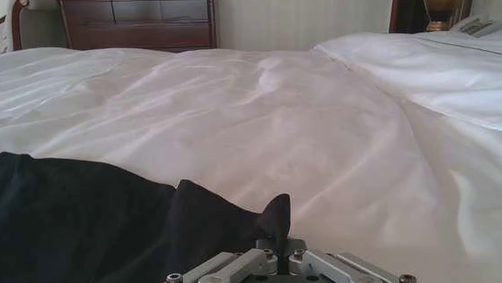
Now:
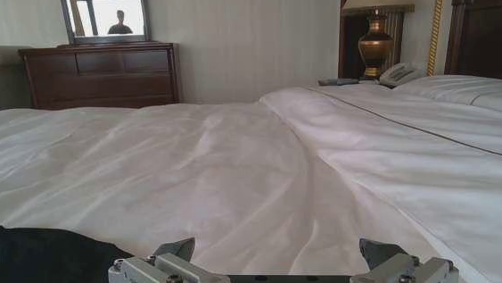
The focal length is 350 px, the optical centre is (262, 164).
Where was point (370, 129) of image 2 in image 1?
[492, 67]
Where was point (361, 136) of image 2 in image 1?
[481, 74]
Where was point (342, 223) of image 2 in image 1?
[495, 178]
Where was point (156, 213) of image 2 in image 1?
[226, 153]
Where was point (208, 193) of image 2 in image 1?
[288, 132]
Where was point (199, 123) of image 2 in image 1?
[254, 65]
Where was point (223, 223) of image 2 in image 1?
[320, 169]
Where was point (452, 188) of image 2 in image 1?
out of view
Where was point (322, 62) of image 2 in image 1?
[372, 18]
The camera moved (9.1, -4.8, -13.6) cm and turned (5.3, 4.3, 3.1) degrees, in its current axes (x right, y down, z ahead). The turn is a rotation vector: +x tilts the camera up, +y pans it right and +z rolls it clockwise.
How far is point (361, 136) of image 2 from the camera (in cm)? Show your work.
Same point in image 1: (481, 74)
Lens distortion: small
With the camera's turn undone = (481, 74) rotated by (-5.3, -4.3, -3.1) degrees = (438, 101)
Parallax in x = 438 - 361 = 77 px
Pixels from centre = 438 - 262 = 176 px
Depth = (focal length * move right - pixels from centre * move ahead) / parallax = (350 * 9.1 - 176 * (-13.6)) / 77 = (3185 - (-2393.6)) / 77 = 5578.6 / 77 = 72.4 cm
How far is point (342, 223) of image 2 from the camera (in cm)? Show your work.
Same point in image 1: (495, 178)
Lens distortion: small
With the camera's turn undone = (495, 178) rotated by (-5.3, -4.3, -3.1) degrees = (461, 198)
Parallax in x = 461 - 342 = 119 px
Pixels from centre = 461 - 262 = 199 px
Depth = (focal length * move right - pixels from centre * move ahead) / parallax = (350 * 9.1 - 199 * (-13.6)) / 119 = (3185 - (-2706.4)) / 119 = 5891.4 / 119 = 49.5 cm
